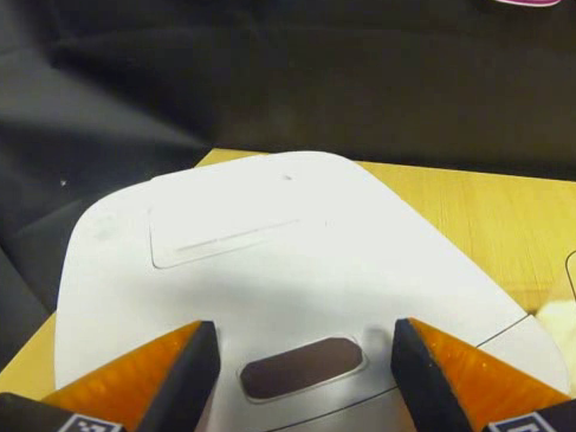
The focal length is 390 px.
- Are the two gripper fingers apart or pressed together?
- The two gripper fingers are apart.
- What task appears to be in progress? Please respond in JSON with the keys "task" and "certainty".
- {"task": "positioning the gripper over a white appliance-like object, possibly to operate it", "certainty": "low"}
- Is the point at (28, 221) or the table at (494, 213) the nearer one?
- the table at (494, 213)
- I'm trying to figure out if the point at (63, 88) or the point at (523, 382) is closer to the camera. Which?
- the point at (523, 382)
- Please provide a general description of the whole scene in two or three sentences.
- A large, rounded white object resembling a household appliance rests on a light wooden surface, with black material behind it. Two orange and black gripper fingers extend into view from the lower edge. A small part of a pink-rimmed item is visible at the upper right.
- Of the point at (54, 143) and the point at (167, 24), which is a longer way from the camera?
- the point at (54, 143)
